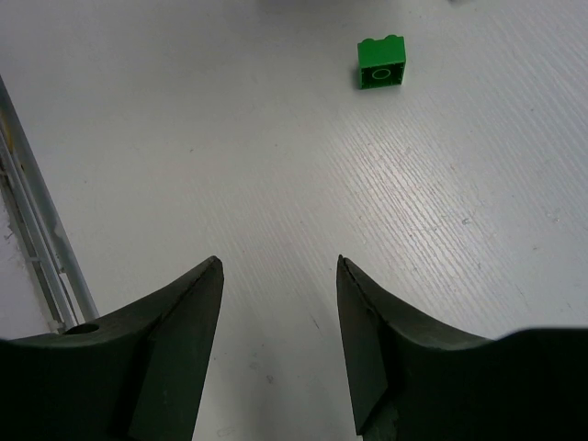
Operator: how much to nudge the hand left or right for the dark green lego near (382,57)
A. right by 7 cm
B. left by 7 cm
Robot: A.
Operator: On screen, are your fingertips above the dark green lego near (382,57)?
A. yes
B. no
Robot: B.
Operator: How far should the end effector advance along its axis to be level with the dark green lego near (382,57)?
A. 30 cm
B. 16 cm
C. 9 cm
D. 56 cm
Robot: B.
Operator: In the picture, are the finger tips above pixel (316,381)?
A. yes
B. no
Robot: A.
